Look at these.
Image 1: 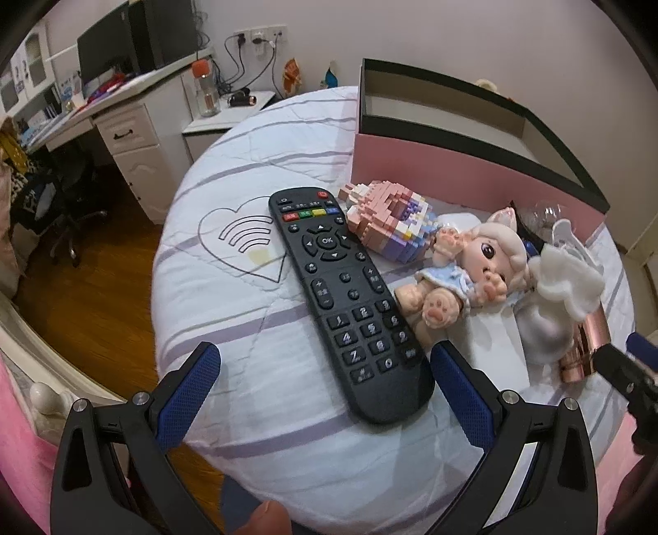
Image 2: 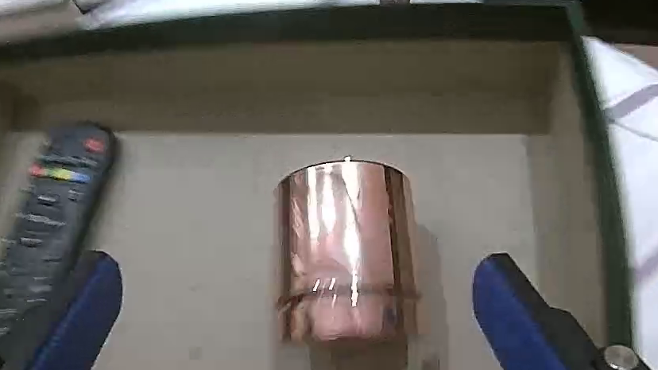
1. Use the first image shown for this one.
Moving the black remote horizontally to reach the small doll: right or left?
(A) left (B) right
B
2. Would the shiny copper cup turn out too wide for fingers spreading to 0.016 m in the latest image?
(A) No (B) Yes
B
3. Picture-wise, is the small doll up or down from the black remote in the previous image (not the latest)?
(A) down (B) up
B
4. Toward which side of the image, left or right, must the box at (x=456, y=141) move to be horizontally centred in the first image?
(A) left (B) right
A
